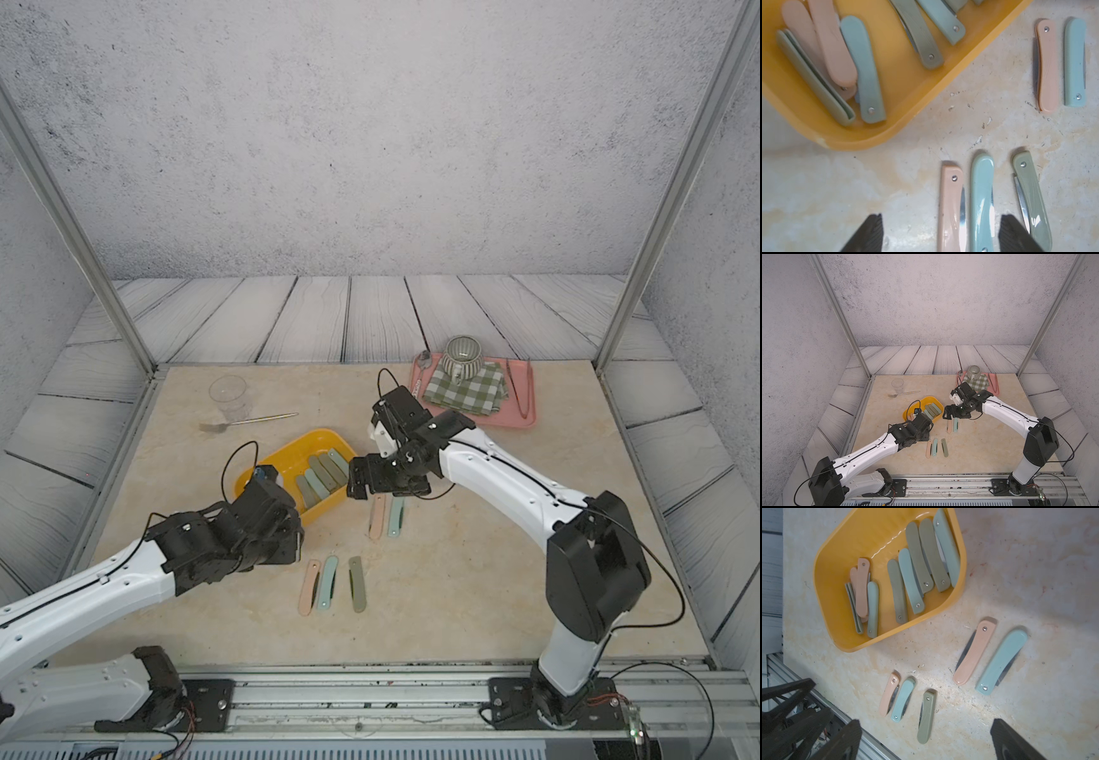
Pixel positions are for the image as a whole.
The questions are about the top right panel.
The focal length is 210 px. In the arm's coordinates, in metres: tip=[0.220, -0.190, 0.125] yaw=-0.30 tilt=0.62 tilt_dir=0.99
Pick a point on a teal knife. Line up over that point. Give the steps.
Teal knife: pixel (982, 204)
Going straight down, the gripper lands at: (910, 167)
Error right in the image: about 0.068 m
Error up in the image: about -0.034 m
Image right, in the arm's axes = (cos(yaw), sin(yaw)) = (cos(-0.30), sin(-0.30)) = (0.955, -0.296)
Image up, in the arm's axes = (-sin(yaw), cos(yaw)) = (0.296, 0.955)
Move = error right * image right + error up * image up = 0.068 * (0.955, -0.296) + (-0.034) * (0.296, 0.955) = (0.055, -0.053) m
New position = tip + move = (0.220, -0.190) + (0.055, -0.053) = (0.275, -0.243) m
Length of the move = sqrt(0.055^2 + (-0.053)^2) = 0.076 m
Lined up before moving (within 0.02 m)? 0.076 >= 0.02, so no
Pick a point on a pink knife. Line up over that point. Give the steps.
Pink knife: pixel (948, 221)
Going straight down, the gripper lands at: (910, 167)
Error right in the image: about 0.036 m
Error up in the image: about -0.048 m
Image right, in the arm's axes = (cos(yaw), sin(yaw)) = (cos(-0.30), sin(-0.30)) = (0.955, -0.296)
Image up, in the arm's axes = (-sin(yaw), cos(yaw)) = (0.296, 0.955)
Move = error right * image right + error up * image up = 0.036 * (0.955, -0.296) + (-0.048) * (0.296, 0.955) = (0.020, -0.056) m
New position = tip + move = (0.220, -0.190) + (0.020, -0.056) = (0.240, -0.246) m
Length of the move = sqrt(0.020^2 + (-0.056)^2) = 0.059 m
Lined up before moving (within 0.02 m)? 0.059 >= 0.02, so no
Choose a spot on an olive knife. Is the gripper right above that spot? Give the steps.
Olive knife: pixel (1034, 201)
Going straight down, the gripper lands at: (910, 167)
Error right in the image: about 0.125 m
Error up in the image: about -0.036 m
Image right, in the arm's axes = (cos(yaw), sin(yaw)) = (cos(-0.30), sin(-0.30)) = (0.955, -0.296)
Image up, in the arm's axes = (-sin(yaw), cos(yaw)) = (0.296, 0.955)
Move = error right * image right + error up * image up = 0.125 * (0.955, -0.296) + (-0.036) * (0.296, 0.955) = (0.109, -0.071) m
New position = tip + move = (0.220, -0.190) + (0.109, -0.071) = (0.329, -0.261) m
Length of the move = sqrt(0.109^2 + (-0.071)^2) = 0.130 m
Lined up (within 0.02 m)? 0.130 >= 0.02, so no
